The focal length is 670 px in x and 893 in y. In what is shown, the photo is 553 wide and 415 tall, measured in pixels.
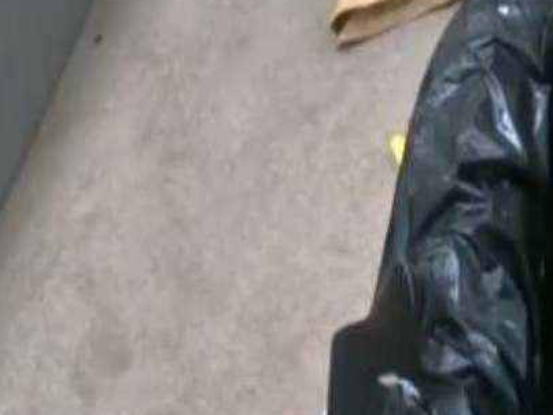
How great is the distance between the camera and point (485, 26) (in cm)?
14.1

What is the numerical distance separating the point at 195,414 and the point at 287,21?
1.244ft

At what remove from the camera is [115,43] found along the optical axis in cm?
83.6

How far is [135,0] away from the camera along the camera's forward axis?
88.1 cm

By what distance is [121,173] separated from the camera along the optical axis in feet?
2.30

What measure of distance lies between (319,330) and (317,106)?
207 mm

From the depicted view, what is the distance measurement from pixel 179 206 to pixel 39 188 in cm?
16.9

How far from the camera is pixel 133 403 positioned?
0.54 metres

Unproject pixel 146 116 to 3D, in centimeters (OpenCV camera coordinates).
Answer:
(-13.6, -7.1, 74.4)

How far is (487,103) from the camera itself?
0.13 metres

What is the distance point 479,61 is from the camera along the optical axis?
13.8cm

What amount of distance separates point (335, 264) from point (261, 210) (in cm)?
9.1

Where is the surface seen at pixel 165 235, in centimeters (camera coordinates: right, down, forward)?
(-10.0, 2.1, 63.2)

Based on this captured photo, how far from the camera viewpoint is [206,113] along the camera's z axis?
71.5 cm

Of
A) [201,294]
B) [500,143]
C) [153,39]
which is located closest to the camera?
[500,143]

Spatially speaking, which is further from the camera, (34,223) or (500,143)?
(34,223)

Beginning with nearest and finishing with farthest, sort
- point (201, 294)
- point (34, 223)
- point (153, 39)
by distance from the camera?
point (201, 294) → point (34, 223) → point (153, 39)

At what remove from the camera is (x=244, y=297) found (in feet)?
1.86

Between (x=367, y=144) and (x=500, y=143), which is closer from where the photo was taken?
(x=500, y=143)

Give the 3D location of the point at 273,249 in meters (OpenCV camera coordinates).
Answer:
(-0.001, 0.028, 0.587)

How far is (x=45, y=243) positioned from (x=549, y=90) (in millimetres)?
607

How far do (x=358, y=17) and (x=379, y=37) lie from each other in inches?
1.04
